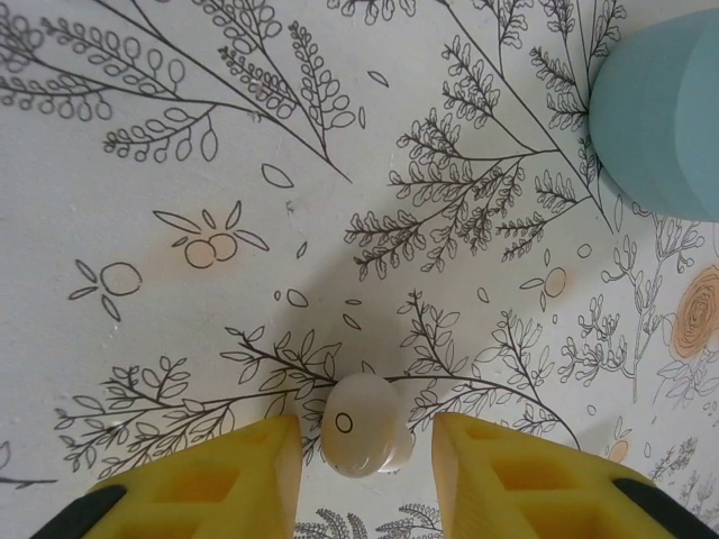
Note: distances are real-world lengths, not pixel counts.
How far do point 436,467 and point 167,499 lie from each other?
53 millimetres

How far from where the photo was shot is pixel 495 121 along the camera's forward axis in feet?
0.327

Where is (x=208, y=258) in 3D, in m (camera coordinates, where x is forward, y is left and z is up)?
(0.076, 0.027, 0.002)

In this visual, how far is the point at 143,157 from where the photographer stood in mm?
67

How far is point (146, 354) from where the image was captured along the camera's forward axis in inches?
2.94

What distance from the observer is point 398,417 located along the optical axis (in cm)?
8.9

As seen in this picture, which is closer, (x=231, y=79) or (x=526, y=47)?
(x=231, y=79)

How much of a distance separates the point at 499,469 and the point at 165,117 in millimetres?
77

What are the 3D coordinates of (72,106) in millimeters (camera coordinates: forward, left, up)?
(61, 41, 23)

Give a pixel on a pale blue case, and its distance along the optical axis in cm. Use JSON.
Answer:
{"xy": [663, 112], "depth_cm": 9.5}

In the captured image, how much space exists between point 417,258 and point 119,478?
6.8 centimetres

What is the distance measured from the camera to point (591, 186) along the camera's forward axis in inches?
4.81

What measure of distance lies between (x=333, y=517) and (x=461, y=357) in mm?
50

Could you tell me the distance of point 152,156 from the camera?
0.068m

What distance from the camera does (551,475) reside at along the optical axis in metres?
0.070

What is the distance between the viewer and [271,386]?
88mm

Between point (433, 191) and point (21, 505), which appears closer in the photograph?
point (21, 505)

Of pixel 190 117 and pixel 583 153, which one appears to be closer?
pixel 190 117
